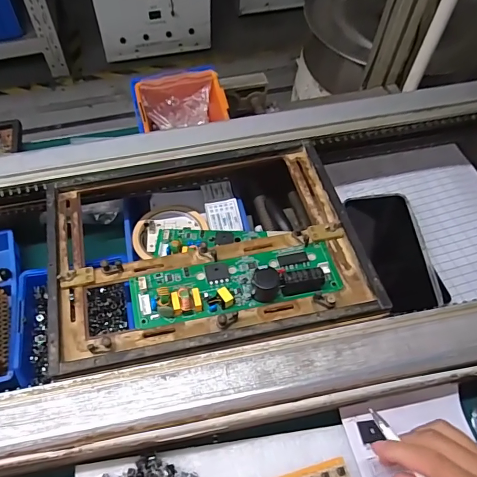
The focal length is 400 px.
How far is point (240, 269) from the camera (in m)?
0.376
